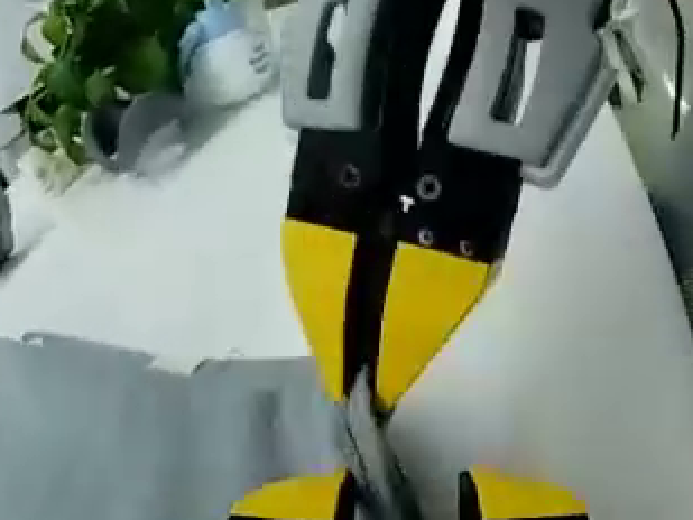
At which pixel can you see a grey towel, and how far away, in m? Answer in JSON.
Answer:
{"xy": [106, 471], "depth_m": 0.194}

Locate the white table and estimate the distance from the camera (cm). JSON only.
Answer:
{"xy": [588, 341], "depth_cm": 17.1}

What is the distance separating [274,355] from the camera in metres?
0.226

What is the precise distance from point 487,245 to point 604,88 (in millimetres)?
42

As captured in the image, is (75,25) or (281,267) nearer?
(281,267)

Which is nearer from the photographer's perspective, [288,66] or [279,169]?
[288,66]

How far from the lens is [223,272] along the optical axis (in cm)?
29.9

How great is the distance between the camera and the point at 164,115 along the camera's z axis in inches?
19.90

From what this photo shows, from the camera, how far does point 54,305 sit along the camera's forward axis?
1.178ft

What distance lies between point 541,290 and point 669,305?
0.060m

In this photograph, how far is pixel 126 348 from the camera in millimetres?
272

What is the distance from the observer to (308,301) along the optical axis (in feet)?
0.381

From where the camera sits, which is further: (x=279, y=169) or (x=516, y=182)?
(x=279, y=169)

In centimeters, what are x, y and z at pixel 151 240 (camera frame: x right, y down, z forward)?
(-16.5, -1.5, 37.6)

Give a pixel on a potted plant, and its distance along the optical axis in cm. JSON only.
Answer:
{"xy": [117, 36], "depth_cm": 50.0}

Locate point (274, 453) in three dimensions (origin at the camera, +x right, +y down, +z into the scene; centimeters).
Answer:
(-3.1, 7.7, 17.9)

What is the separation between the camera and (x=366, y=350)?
0.120 meters

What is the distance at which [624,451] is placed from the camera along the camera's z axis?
0.432 feet

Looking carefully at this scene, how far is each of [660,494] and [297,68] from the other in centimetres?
16.8

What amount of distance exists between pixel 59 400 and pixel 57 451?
0.036 metres
